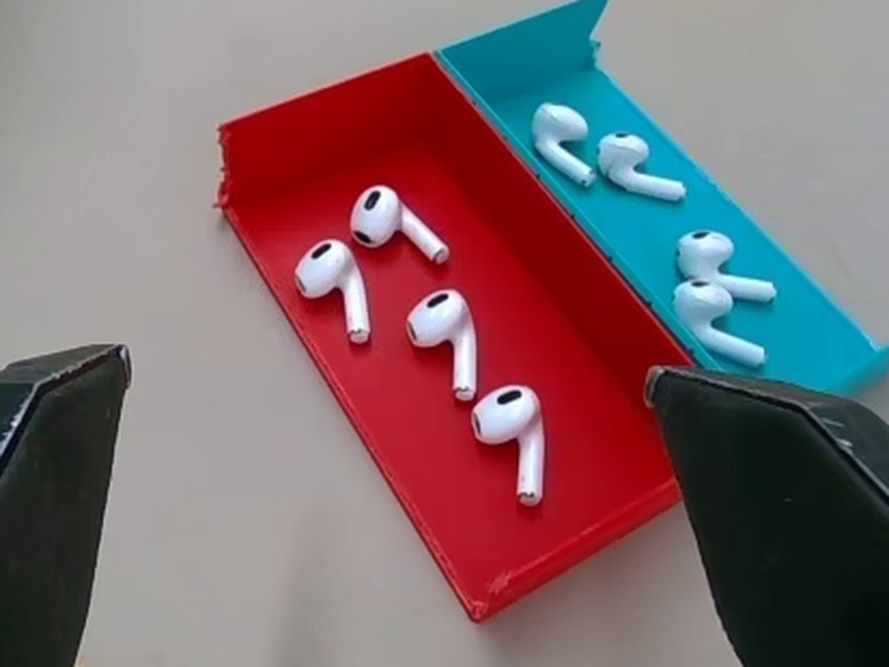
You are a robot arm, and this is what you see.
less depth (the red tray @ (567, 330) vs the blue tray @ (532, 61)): red tray
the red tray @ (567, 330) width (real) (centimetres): 8.1
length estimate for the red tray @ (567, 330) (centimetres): 15.0
